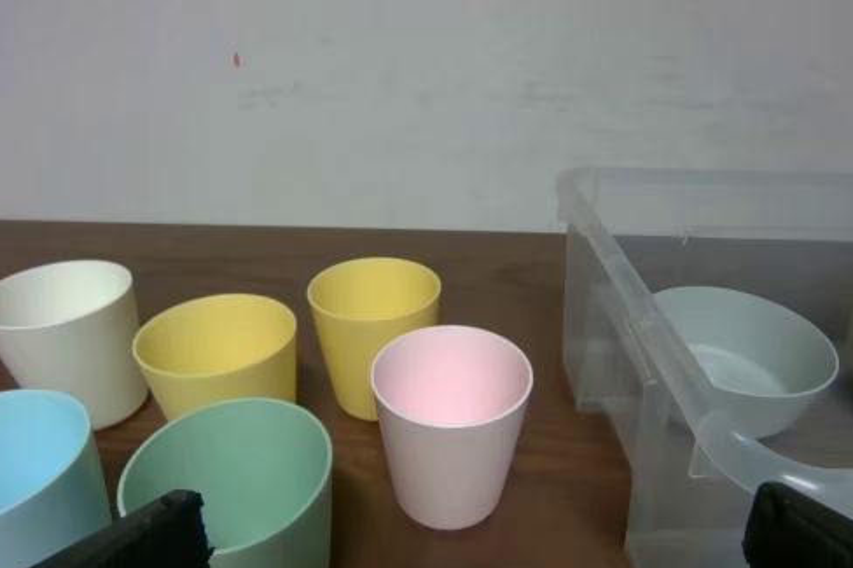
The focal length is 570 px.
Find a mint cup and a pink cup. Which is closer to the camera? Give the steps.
Mint cup: at (245, 453), depth: about 25.3 cm
Pink cup: at (451, 369), depth: about 30.4 cm
Depths: 25.3 < 30.4
Answer: mint cup
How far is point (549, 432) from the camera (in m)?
0.352
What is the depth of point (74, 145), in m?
0.555
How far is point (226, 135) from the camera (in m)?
0.549
